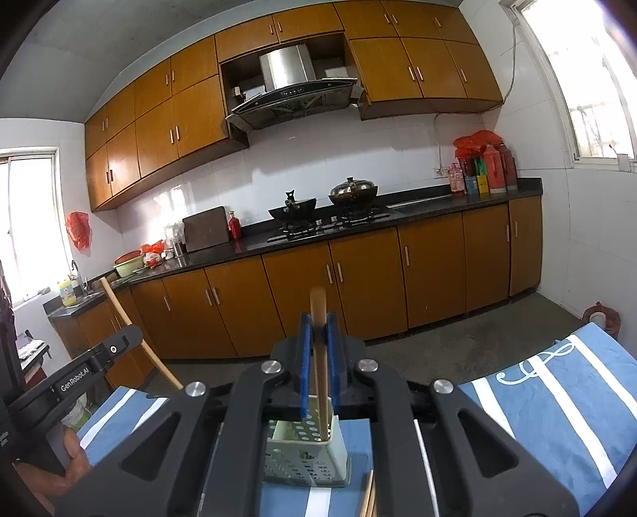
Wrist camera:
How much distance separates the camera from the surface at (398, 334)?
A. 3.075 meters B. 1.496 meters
B
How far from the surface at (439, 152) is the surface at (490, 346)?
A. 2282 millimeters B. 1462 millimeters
B
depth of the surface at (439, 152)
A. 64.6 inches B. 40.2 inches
A
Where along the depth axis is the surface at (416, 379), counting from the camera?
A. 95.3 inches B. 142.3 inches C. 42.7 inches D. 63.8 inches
C
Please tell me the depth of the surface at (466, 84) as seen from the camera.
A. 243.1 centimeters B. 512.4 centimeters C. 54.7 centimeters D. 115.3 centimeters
D
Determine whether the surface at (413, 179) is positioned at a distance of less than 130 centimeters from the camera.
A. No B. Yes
A
